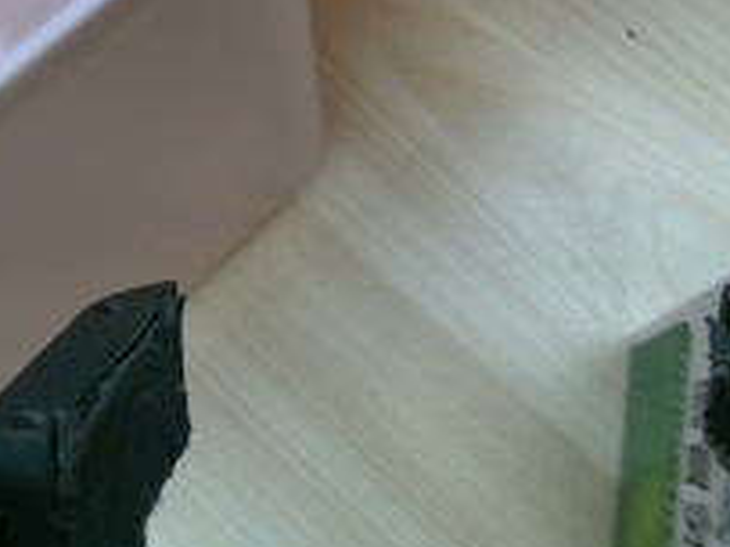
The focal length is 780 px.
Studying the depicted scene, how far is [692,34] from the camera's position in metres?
0.243

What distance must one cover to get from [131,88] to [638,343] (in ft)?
0.492

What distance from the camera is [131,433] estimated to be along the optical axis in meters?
0.080

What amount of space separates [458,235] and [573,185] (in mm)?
38

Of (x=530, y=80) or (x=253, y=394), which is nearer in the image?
(x=253, y=394)

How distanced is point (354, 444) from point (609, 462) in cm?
7.0

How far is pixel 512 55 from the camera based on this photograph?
9.56 inches

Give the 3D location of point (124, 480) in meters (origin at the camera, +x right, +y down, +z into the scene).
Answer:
(-0.024, 0.021, 0.079)

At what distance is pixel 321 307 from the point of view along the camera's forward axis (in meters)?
0.224

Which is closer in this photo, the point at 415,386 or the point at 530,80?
the point at 415,386

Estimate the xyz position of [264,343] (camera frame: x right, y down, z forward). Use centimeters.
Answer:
(-2.8, 2.0, 22.2)

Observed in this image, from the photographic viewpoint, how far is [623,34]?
0.800ft

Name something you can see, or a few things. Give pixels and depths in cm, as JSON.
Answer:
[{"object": "pink wall", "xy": [66, 174], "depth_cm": 13.1}]

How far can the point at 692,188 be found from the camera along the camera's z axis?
0.231 metres

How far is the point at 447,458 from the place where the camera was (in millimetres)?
212

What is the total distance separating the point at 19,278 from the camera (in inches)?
5.71

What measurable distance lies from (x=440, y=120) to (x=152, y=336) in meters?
0.167

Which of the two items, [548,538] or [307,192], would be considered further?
[307,192]
